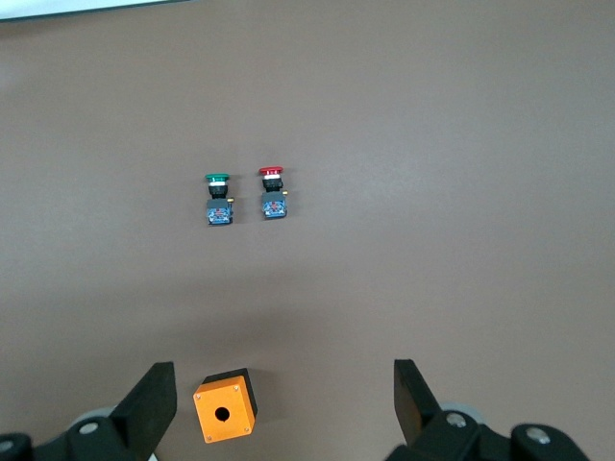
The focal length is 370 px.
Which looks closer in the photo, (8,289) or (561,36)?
(561,36)

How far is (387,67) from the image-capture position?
0.583 m

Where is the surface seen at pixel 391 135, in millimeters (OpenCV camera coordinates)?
(130, -152, 589)

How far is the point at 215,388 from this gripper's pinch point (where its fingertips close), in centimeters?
44.7

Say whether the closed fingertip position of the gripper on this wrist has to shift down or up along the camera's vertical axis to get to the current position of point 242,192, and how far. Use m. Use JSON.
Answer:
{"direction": "up", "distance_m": 0.123}

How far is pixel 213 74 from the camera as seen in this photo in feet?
1.941

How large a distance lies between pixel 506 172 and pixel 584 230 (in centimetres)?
15.5

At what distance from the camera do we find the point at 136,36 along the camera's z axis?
59.2 cm

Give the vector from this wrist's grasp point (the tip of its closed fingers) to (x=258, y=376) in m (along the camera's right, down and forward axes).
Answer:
(-0.074, 0.178, 0.448)

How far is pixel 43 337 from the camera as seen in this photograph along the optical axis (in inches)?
24.32

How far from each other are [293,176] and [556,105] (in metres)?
0.429

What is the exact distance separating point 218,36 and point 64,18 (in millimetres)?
252

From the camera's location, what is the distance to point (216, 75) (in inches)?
23.29

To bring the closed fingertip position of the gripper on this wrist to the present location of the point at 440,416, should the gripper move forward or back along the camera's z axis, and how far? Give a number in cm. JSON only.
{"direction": "back", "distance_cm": 5.5}

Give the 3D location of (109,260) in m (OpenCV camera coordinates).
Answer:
(-0.331, 0.047, 0.609)

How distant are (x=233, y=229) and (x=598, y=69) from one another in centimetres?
62.3

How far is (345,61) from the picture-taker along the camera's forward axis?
58.5 centimetres

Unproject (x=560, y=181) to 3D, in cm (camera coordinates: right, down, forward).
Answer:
(39.8, -8.1, 58.4)

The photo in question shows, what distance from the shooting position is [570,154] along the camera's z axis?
58.1cm

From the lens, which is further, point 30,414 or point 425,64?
point 30,414

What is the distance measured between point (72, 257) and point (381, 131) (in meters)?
0.545

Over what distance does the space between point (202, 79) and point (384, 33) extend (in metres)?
0.298

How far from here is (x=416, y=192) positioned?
23.29 inches

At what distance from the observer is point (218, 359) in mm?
612
